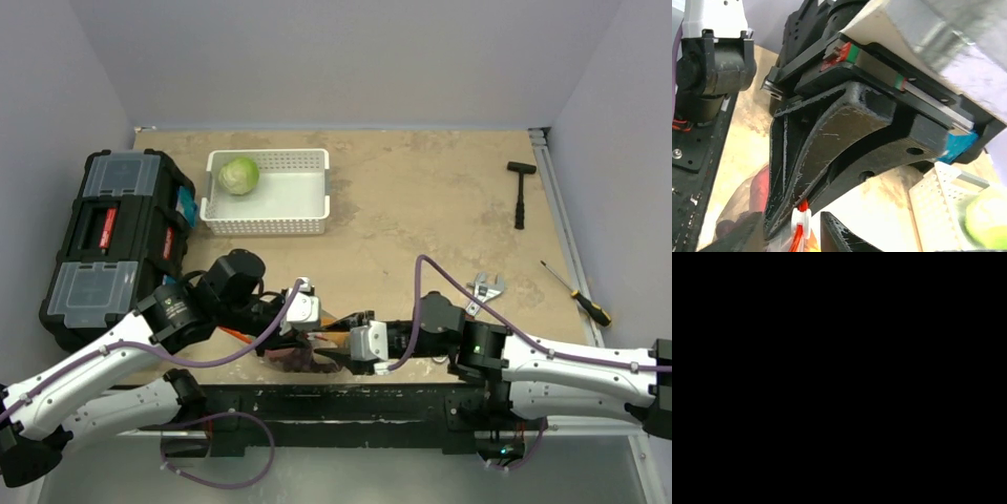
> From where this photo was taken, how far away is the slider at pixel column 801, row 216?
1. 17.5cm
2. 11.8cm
1.
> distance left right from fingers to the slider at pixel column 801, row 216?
0.6cm to the right
